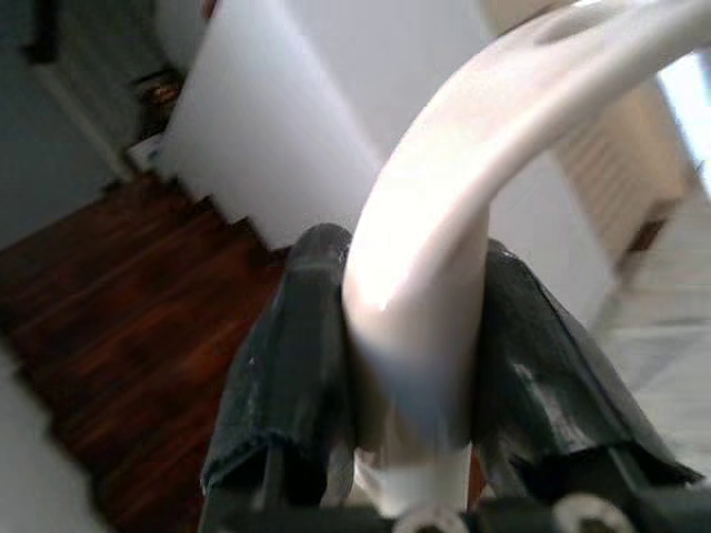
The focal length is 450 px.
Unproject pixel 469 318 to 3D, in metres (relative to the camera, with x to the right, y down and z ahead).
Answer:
(0.016, 0.008, 0.062)

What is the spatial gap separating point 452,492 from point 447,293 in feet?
0.140

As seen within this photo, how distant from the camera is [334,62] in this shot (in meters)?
0.851

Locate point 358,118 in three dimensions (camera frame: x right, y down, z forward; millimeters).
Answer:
(4, -276, 863)

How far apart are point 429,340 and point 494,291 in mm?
14

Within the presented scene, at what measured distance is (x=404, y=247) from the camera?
55 mm

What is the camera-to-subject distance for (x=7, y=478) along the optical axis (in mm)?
817

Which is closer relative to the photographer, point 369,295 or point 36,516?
point 369,295

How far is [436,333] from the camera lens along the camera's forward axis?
0.061m

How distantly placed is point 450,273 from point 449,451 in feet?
0.107

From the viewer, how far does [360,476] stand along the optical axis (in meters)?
0.077

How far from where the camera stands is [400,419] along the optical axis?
6.6cm

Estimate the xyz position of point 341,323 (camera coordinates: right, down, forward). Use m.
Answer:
(-0.002, 0.009, 0.063)

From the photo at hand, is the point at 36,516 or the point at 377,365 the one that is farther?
the point at 36,516

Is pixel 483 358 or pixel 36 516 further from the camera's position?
pixel 36 516

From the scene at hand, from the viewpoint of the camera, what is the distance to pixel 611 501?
6.5cm

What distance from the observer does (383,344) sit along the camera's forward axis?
61 millimetres

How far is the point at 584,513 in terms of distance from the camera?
64mm

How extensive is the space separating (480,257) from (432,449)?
0.105 feet

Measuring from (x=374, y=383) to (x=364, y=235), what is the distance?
0.83 inches
